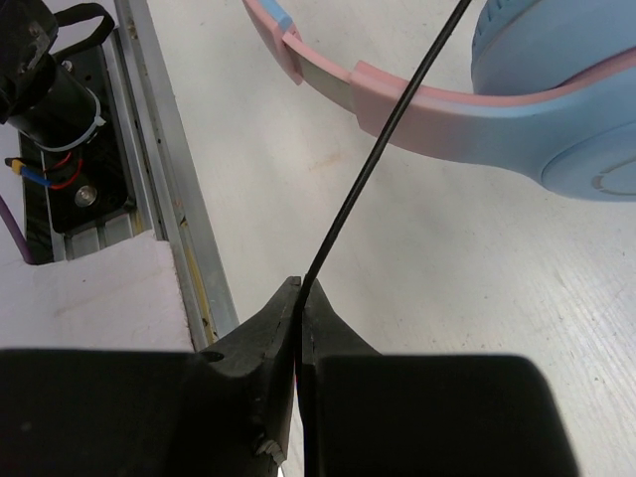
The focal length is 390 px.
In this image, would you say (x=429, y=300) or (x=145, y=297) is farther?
(x=145, y=297)

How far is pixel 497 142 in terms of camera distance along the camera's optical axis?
0.10 m

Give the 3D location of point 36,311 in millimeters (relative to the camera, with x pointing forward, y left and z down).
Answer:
(303, 222, 53)

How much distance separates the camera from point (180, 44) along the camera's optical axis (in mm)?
370

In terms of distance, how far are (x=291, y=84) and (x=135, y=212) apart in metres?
0.17

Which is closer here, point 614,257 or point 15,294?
point 614,257

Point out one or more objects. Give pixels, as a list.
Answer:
- thin black cable (383, 140)

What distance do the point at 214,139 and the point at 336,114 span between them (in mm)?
105

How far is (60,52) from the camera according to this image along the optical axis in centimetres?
38.0

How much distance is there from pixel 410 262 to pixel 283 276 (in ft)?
0.29

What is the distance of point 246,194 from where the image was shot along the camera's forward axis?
1.005 feet

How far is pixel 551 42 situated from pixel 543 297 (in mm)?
201

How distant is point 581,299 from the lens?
9.59 inches

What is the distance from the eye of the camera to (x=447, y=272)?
26.2 centimetres

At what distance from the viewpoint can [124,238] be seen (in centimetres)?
31.4

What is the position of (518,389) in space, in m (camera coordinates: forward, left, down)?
(0.032, -0.017, 0.012)

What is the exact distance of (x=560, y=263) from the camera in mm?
252

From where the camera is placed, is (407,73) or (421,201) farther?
(407,73)
